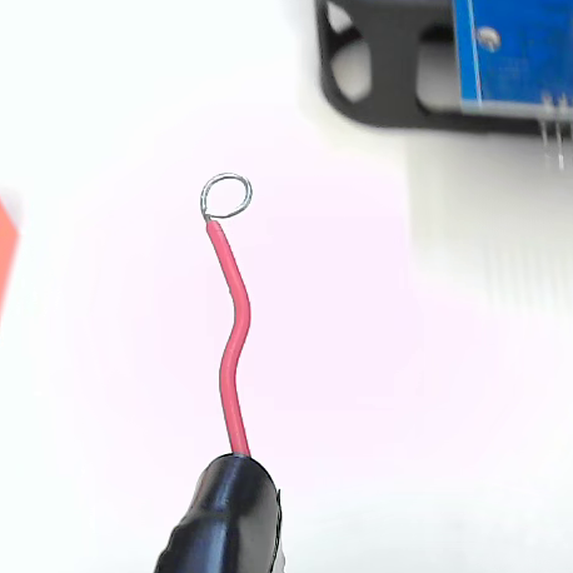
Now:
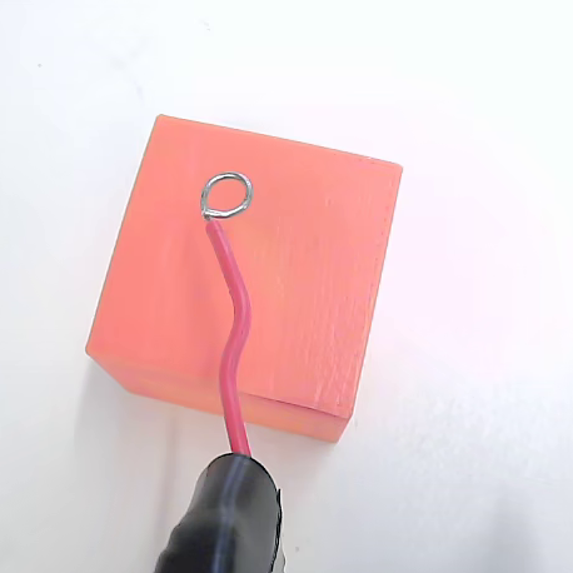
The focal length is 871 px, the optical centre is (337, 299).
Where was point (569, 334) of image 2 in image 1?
[129, 254]
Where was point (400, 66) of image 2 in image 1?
[52, 137]
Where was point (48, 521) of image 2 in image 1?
out of view
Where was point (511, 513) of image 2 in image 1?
[89, 353]
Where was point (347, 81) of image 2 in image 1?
[24, 151]
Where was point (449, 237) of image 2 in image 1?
[65, 216]
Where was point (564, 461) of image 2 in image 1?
[122, 322]
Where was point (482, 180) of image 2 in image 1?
[87, 185]
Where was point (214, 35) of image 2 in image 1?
out of view
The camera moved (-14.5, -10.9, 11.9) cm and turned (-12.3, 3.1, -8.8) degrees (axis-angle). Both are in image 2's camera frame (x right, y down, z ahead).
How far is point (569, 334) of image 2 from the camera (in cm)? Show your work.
Match in image 1: (129, 254)
Lens distortion: too large to triangulate
Depth by eye ≈ 19.6 cm
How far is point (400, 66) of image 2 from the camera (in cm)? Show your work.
Match in image 1: (52, 137)
Lens distortion: too large to triangulate
Depth by eye ≈ 21.2 cm
